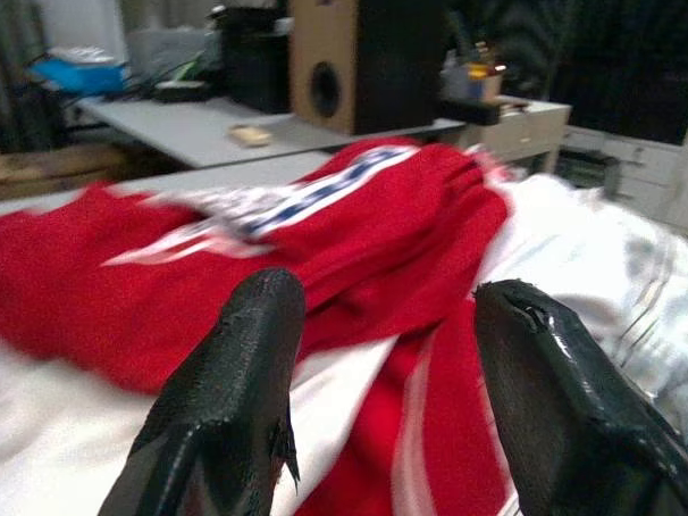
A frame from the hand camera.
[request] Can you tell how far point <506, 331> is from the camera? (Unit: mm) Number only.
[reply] 83
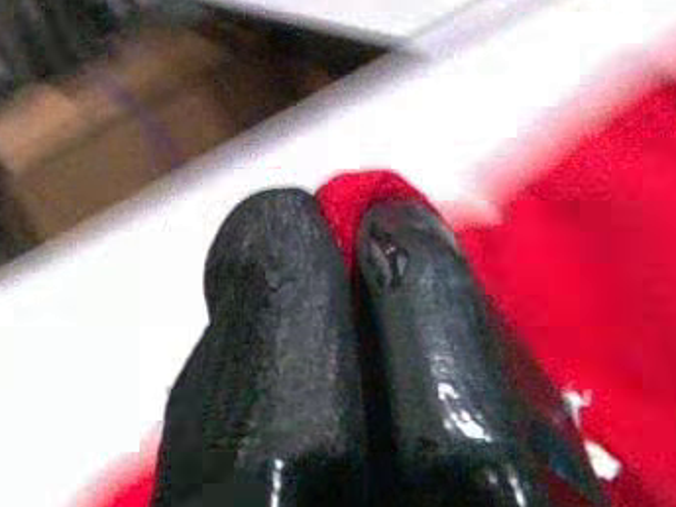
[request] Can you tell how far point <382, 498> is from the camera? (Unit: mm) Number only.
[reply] 65
